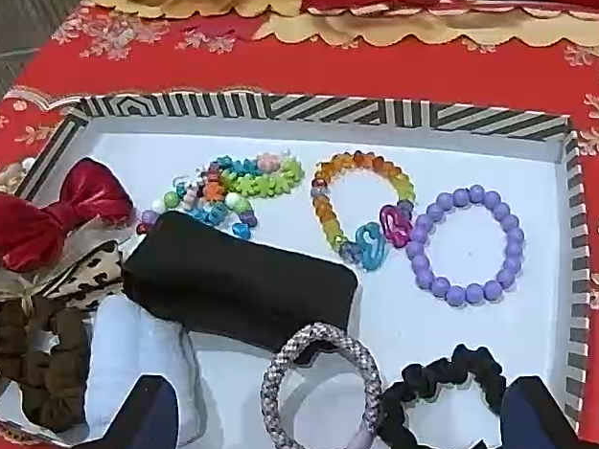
Suppose the photo fades out column by column, beginning on the left. Is the black scrunchie gone before the middle of the picture?
=> no
If you push the black cloth at column 194, row 276 toward the centre of the photo, on which side of it are you, right or left?
=> left
Which side of the black cloth at column 194, row 276 would you tap to send it toward the middle of the picture, left or right?
=> left
